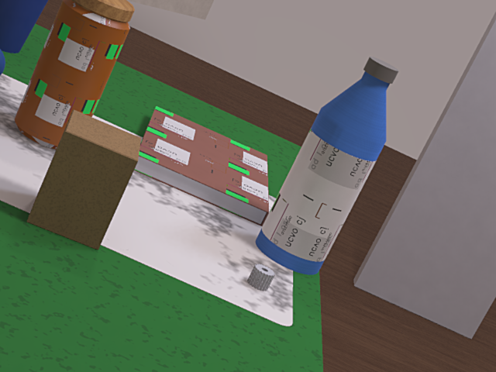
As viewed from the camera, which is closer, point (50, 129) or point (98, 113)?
point (50, 129)

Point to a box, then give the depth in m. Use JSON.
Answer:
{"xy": [85, 180], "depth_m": 0.838}

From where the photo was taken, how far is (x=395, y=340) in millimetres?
3110

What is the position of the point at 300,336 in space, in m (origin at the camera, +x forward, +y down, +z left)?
(0.882, 0.124, -0.043)

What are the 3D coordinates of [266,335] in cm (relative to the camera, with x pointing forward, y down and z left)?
(85.3, 11.9, -1.4)

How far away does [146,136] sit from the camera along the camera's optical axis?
114.7 cm

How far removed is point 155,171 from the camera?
1.081 meters

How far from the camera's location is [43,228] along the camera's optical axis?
850 millimetres

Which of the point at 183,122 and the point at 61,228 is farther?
the point at 183,122

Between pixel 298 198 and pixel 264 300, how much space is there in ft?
0.409

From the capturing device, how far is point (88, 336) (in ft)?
2.371

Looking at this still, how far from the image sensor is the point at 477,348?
132.30 inches

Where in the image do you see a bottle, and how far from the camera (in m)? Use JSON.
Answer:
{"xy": [328, 173], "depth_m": 0.988}

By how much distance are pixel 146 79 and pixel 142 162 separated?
39.3cm

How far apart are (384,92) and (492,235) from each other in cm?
241.2

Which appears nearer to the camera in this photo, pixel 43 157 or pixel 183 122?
pixel 43 157

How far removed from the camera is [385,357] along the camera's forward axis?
295.7 centimetres

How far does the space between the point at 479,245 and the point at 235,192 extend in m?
2.338

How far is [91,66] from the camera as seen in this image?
1002 millimetres
